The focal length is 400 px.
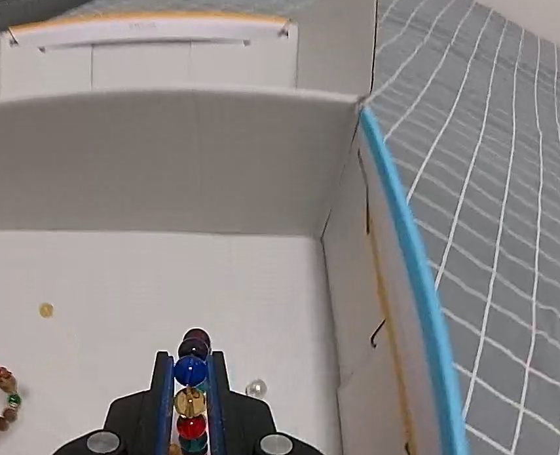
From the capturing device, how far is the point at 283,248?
0.955 ft

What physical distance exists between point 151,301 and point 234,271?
0.060 metres

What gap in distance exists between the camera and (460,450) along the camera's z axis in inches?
4.23

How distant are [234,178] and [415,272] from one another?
0.137 m

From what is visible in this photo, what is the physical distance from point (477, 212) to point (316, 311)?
221 mm

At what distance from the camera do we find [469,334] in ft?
0.887

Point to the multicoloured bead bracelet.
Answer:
(191,371)

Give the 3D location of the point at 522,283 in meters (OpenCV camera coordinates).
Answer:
(0.226, 0.043, 0.319)

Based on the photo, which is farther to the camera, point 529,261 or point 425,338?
point 529,261

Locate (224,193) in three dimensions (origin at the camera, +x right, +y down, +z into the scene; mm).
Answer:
(-36, -22, 260)

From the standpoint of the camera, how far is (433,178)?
0.395 meters

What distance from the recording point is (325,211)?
279 mm

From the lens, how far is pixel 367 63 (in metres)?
0.214

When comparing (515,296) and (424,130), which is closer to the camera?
(515,296)

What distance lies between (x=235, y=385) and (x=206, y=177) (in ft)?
0.419

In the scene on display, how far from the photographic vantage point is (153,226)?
279 millimetres

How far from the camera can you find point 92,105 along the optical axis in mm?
198

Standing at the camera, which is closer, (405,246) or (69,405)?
(405,246)
